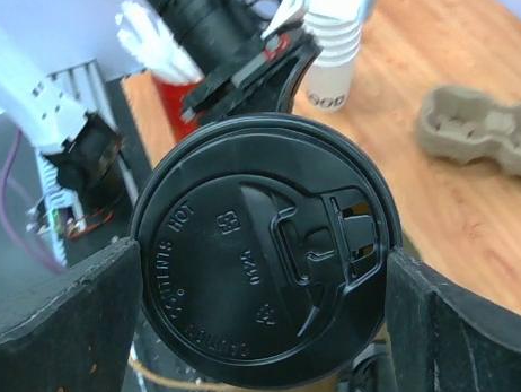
<question>gripper aperture needed for the lid at (264, 227)? Answer in inches. Digits only.</question>
<answer>3.0</answer>
<question>Farther one, the red cup at (168, 94) or the lid at (264, 227)?</question>
<answer>red cup</answer>
<question>The red cup at (168, 94) and the lid at (264, 227): distance? Answer in inches. Digits only.</question>
<answer>21.1</answer>
